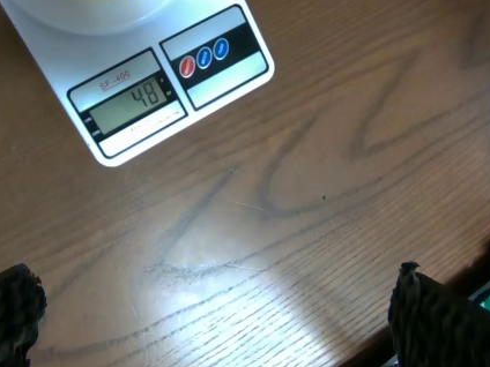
What's the depth of the display at (143, 97) in this frame?
(A) 47 cm
(B) 16 cm
(C) 27 cm
(D) 9 cm
(C) 27 cm
Is the display at (143, 97) on the gripper's right or left side?
(A) right
(B) left
(B) left
